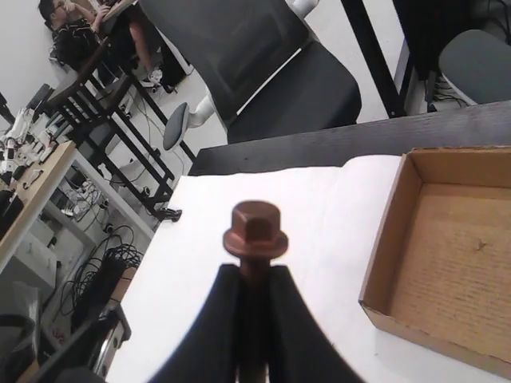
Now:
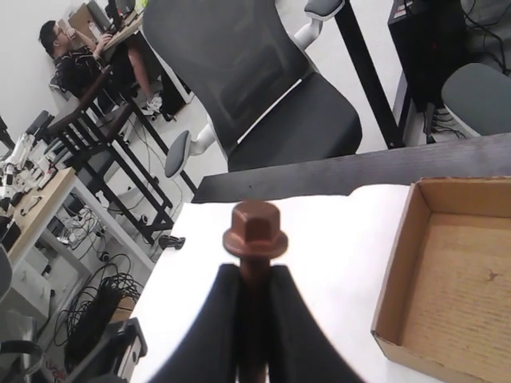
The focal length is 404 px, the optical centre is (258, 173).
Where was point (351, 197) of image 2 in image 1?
[345, 168]
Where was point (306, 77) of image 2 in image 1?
[305, 47]
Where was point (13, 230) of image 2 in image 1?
[16, 203]
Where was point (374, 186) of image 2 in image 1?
[367, 157]
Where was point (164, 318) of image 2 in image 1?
[162, 289]
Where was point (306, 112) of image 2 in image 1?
[305, 82]
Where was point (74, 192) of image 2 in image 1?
[76, 165]
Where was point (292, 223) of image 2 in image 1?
[286, 195]
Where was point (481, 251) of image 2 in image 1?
[470, 221]
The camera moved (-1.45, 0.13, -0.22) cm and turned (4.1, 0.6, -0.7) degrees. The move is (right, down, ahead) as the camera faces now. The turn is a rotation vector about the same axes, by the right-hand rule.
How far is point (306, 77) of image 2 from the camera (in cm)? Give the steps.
Match in image 1: (305, 47)
Lens distortion: small
Without the rotation = (305, 47) rotated by (-4.1, -0.6, 0.7) degrees = (301, 79)
Shift in x = 301 - 306 = -5 px, too small to triangulate
Estimated depth ≈ 122.2 cm
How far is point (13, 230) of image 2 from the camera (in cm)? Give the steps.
Match in image 1: (16, 203)
Lens distortion: small
Without the rotation = (16, 203) rotated by (-4.1, -0.6, 0.7) degrees = (8, 230)
Shift in x = 8 - 13 = -5 px, too small to triangulate
Estimated depth ≈ 100.8 cm
